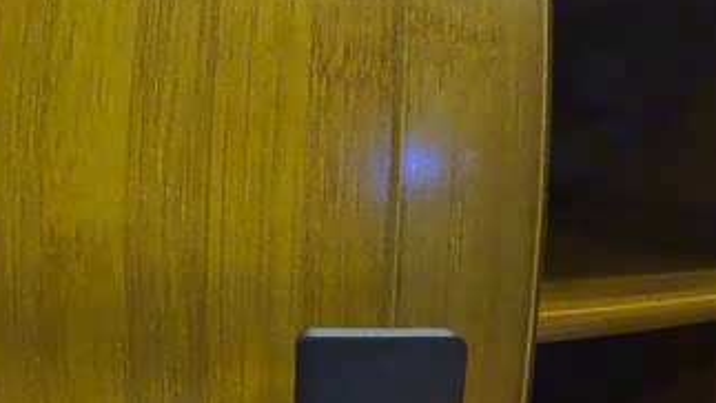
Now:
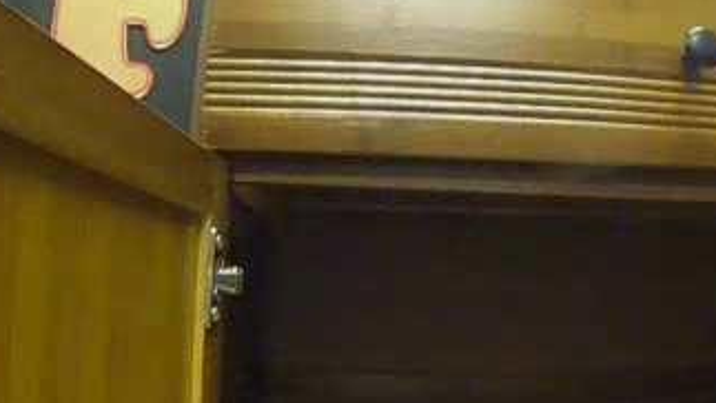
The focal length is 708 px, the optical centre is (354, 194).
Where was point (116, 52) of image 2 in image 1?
out of view
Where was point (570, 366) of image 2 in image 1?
hidden
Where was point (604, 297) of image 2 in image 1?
hidden
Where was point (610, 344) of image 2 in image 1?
hidden
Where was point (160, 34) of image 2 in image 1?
out of view
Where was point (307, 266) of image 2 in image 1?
out of view
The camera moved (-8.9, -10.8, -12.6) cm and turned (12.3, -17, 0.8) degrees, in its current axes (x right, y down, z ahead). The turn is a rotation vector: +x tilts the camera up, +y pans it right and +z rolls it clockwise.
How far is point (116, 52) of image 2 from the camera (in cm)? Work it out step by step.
Match in image 1: out of view, so can't triangulate
Estimated depth ~ 88.3 cm
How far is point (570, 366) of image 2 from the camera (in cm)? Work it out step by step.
Match in image 1: hidden, so can't triangulate
Estimated depth ~ 67.2 cm
